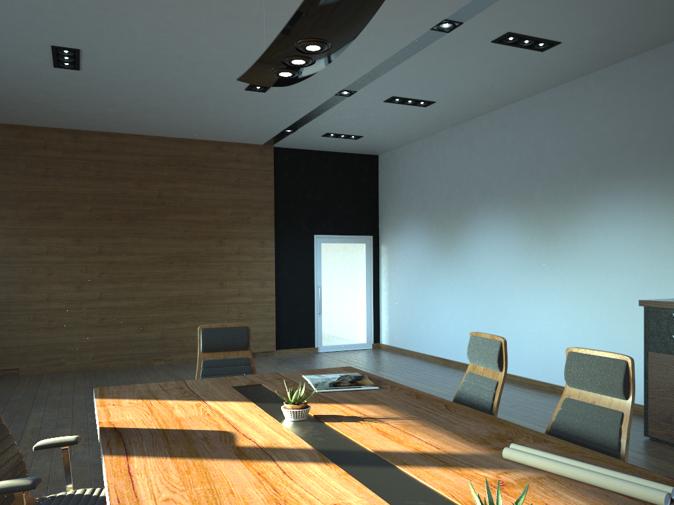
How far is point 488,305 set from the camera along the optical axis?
325 inches

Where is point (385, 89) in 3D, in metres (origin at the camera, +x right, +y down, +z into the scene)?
(0.59, -2.31, 7.10)

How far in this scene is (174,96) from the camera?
732cm

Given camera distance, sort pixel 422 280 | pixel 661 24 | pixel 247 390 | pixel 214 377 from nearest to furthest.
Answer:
pixel 247 390 → pixel 214 377 → pixel 661 24 → pixel 422 280

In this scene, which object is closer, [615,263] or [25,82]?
[615,263]

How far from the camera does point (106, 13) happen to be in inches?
194

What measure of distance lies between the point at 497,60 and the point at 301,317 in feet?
19.2

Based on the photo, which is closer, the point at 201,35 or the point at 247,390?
the point at 247,390

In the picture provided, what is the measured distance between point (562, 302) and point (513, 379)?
4.43 feet

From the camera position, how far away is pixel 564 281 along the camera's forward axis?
6.96 meters

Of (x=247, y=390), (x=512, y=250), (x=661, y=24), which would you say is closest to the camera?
(x=247, y=390)

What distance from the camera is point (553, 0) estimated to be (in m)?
4.78

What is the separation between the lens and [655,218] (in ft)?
19.2

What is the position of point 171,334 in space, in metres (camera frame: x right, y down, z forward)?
(-2.71, 0.90, 9.56)

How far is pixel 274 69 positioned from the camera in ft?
9.55

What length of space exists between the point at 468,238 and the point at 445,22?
398 centimetres

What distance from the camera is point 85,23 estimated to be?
16.8 ft

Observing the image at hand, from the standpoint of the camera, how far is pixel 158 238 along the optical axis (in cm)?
945

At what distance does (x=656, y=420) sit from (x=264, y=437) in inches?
158

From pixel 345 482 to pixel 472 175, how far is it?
718cm

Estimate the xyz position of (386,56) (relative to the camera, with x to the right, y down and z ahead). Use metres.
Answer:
(0.51, -2.29, 5.98)

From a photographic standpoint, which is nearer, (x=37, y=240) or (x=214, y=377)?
(x=214, y=377)

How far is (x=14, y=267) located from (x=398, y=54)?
6.40 m
